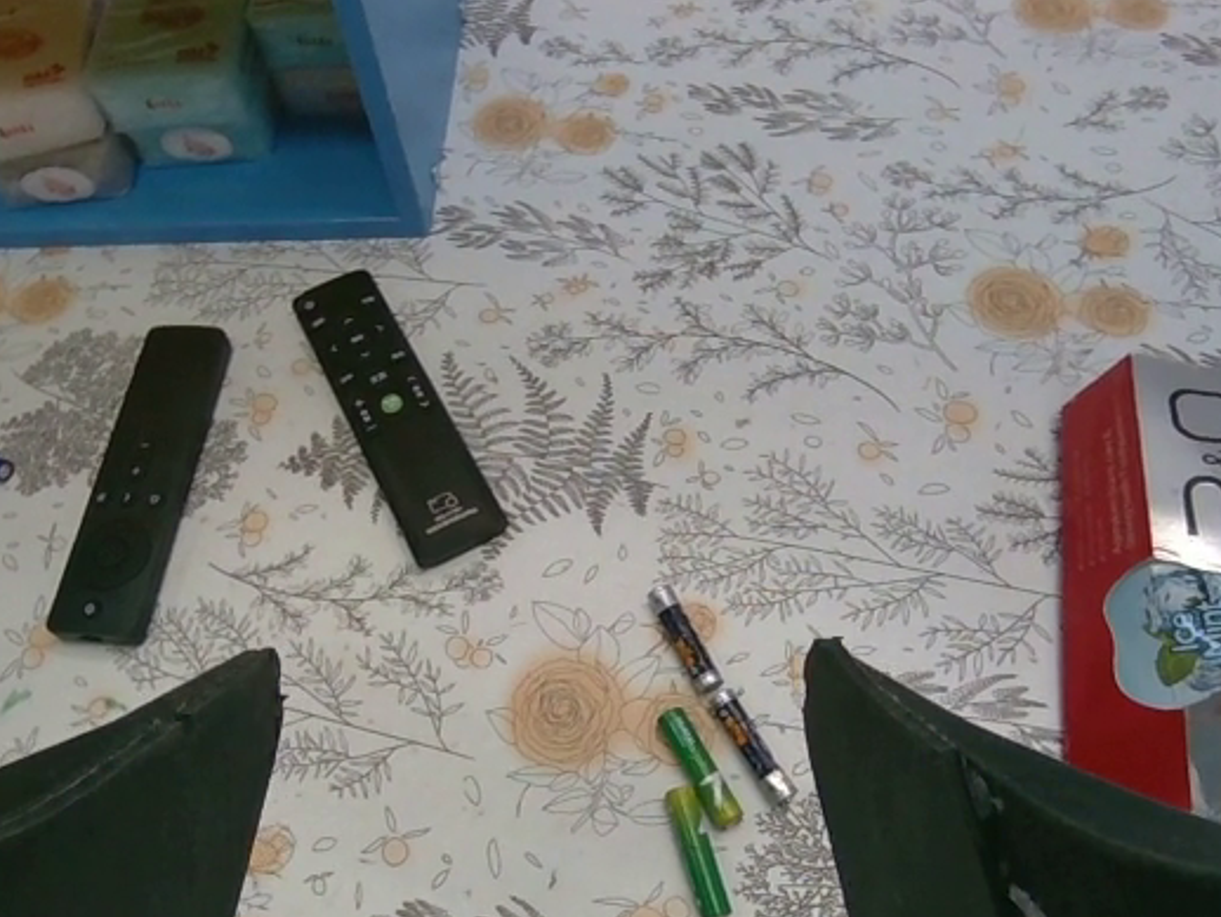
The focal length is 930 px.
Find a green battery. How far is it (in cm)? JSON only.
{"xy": [677, 729], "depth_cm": 32.3}
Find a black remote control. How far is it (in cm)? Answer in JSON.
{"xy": [121, 548], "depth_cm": 36.9}
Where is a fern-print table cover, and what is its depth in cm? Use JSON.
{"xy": [781, 260], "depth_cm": 42.1}
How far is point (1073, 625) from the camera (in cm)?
32.7
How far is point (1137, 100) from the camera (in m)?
0.45
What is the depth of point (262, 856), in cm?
32.4
